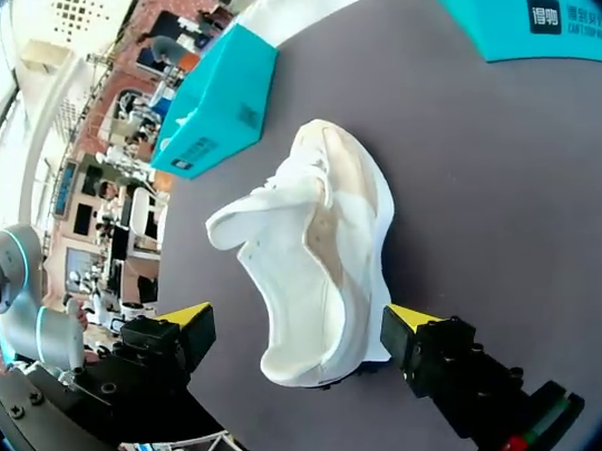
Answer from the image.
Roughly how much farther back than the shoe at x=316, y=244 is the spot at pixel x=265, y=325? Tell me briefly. Depth difference is 6.7 in.
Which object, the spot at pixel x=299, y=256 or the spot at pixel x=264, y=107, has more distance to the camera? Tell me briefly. The more distant is the spot at pixel x=264, y=107.
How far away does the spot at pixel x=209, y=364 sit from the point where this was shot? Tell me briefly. Close to 17.0 in.
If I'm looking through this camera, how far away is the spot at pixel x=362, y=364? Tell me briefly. Its depth is about 8.7 in.
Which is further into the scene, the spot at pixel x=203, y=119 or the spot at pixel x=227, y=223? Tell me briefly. Probably the spot at pixel x=203, y=119.
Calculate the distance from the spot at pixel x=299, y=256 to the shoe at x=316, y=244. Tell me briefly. Just about 1.6 in.
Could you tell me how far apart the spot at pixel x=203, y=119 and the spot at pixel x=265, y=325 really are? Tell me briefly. That's roughly 14.4 in.
